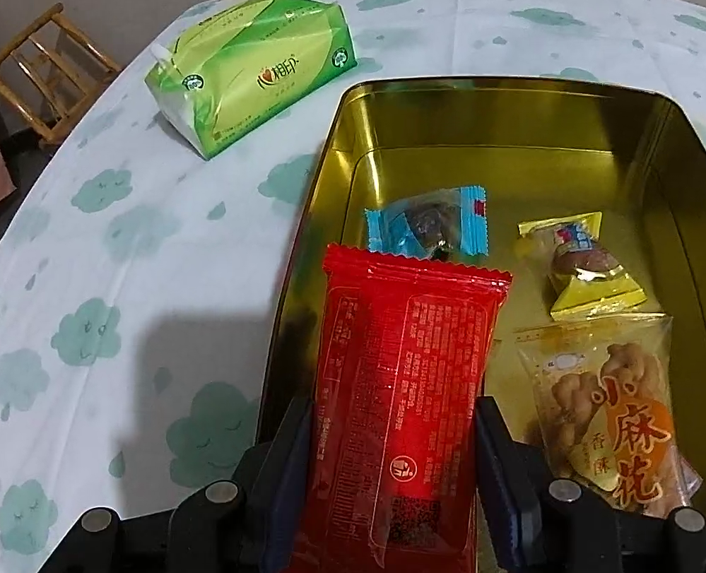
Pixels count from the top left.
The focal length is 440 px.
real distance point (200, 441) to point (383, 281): 11.7 centimeters.
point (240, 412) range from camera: 18.0 centimeters.
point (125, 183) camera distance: 28.9 centimeters.
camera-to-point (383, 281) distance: 12.3 centimeters.
